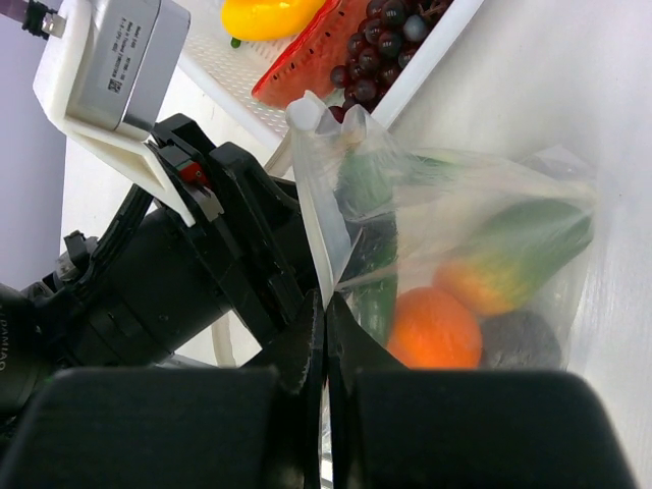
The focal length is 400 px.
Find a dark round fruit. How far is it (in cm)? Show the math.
Location: (390, 41)
Edges: (390, 31), (390, 58)
Size in the image = 58 - 31 = 27 px
Actual size: about 2.0 cm
Depth = focal length * actual size / size in the image = 400 * 2.0 / 27 = 29.6 cm
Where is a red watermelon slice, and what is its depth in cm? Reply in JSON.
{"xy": [302, 68], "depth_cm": 36.6}
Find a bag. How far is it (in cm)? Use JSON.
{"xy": [451, 250], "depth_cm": 27.6}
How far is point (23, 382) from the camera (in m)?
0.149
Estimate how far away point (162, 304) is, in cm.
16.3
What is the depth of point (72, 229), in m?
0.653
